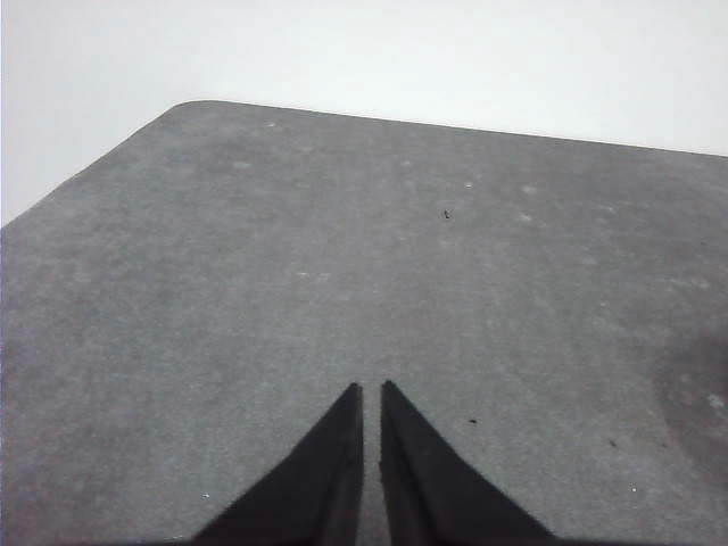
> Which lies at a shorter distance from the camera: the desk at [193, 108] or the spot at pixel [19, 286]? Reply in plain English.
The spot at pixel [19, 286] is nearer.
> Of the two, the spot at pixel [281, 374] and the spot at pixel [218, 65], which one is farther back? Reply in plain English.
I'd go with the spot at pixel [218, 65].
> i need the depth for the spot at pixel [137, 176]
[centimeters] Reply in plain English.
It's about 50.4 cm away.
> distance camera the spot at pixel [115, 512]
[centimeters] Reply in plain English.
Maybe 22.0 cm.
> From where the camera sits, does the spot at pixel [132, 50] lie nearer than the spot at pixel [633, 347]?
No.
